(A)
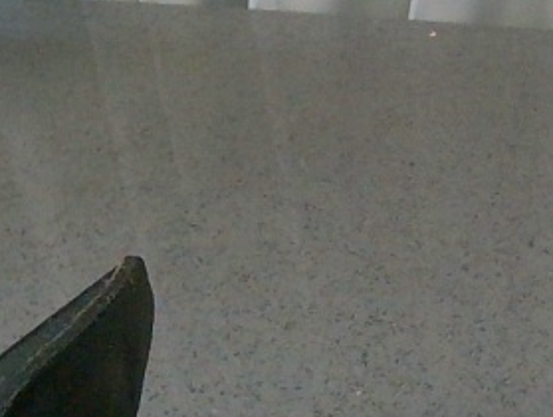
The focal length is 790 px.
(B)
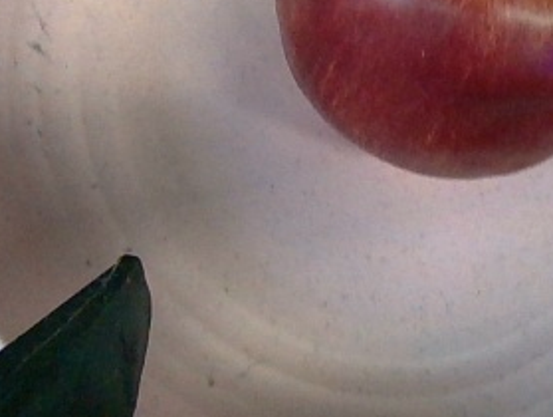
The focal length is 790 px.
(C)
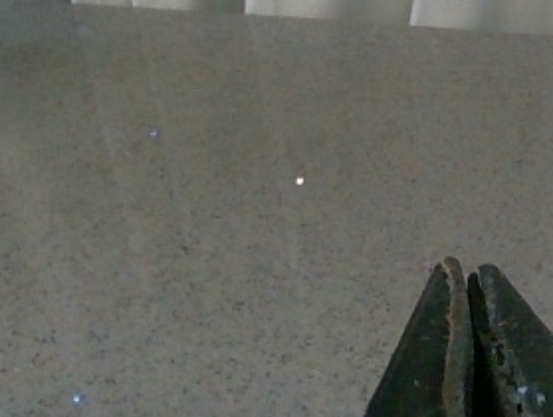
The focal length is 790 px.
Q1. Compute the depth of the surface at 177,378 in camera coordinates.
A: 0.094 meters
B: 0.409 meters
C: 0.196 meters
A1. B: 0.409 meters

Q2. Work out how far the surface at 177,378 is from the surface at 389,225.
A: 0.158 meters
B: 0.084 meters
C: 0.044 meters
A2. A: 0.158 meters

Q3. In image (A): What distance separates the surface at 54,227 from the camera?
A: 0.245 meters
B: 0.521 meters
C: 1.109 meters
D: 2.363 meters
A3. B: 0.521 meters

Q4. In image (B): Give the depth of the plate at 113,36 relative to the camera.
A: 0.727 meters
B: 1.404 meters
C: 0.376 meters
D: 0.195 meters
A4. D: 0.195 meters

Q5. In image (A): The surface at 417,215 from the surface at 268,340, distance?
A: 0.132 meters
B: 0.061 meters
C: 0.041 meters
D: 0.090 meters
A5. A: 0.132 meters

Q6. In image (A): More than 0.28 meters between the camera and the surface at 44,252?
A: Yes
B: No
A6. A: Yes

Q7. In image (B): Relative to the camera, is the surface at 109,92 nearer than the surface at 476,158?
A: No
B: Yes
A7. A: No

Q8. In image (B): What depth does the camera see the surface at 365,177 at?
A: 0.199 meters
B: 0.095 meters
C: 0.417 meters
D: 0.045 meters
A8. A: 0.199 meters

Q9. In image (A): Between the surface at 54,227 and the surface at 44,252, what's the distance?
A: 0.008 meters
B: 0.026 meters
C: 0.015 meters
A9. B: 0.026 meters

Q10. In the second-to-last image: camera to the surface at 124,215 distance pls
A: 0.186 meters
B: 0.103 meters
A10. A: 0.186 meters

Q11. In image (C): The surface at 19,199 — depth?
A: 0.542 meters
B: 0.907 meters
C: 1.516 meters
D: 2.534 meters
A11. A: 0.542 meters

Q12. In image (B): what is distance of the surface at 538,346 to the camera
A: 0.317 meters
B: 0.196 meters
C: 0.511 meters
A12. B: 0.196 meters

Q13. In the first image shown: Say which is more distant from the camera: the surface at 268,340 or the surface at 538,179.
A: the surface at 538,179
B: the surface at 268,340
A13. A: the surface at 538,179

